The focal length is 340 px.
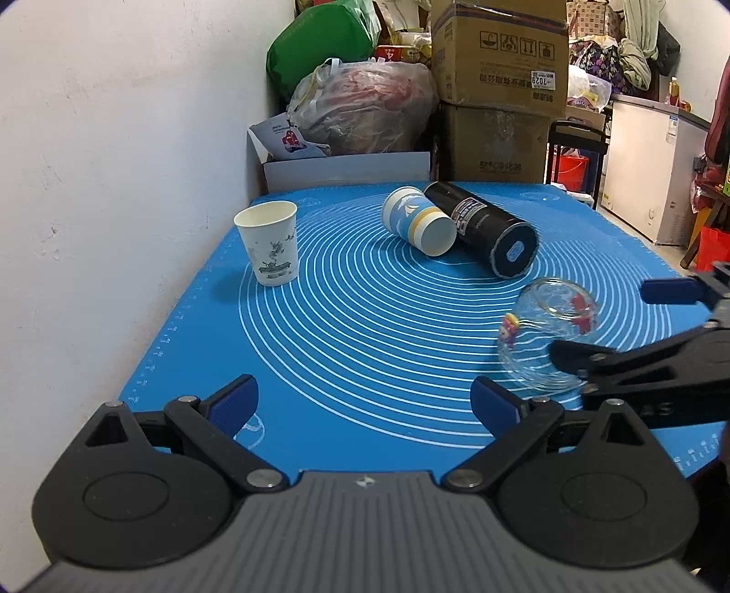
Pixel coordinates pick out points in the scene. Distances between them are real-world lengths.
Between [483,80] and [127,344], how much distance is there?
0.74 meters

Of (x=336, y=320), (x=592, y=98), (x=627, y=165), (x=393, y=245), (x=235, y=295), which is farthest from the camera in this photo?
(x=627, y=165)

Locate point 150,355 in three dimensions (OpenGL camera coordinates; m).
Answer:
(-0.210, -0.056, -0.281)

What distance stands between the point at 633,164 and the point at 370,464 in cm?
234.6

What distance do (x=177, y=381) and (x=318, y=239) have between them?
286 mm

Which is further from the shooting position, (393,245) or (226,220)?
(226,220)

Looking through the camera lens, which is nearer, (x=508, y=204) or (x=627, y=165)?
(x=508, y=204)

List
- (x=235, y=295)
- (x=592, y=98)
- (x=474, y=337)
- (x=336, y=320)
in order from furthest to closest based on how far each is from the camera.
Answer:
(x=592, y=98) → (x=235, y=295) → (x=336, y=320) → (x=474, y=337)

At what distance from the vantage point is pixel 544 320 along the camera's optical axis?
0.22m

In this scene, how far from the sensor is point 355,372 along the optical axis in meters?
0.26

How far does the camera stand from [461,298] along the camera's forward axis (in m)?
0.33

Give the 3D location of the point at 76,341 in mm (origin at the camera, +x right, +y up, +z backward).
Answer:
(-246, -37, -211)

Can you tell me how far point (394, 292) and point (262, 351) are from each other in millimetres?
147

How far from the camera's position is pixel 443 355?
27.0cm

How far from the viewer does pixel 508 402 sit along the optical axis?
0.11 metres

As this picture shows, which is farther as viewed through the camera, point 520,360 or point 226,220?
point 226,220

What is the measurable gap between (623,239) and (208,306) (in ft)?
2.02

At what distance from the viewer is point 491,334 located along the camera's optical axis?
28.7 centimetres

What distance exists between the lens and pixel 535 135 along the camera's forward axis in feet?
2.23

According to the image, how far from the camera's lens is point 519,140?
0.69 metres

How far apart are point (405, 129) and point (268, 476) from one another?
0.78 m

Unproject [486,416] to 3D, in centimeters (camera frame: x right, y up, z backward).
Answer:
(4.8, -4.7, -12.5)

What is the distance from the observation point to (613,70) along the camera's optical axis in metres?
1.43
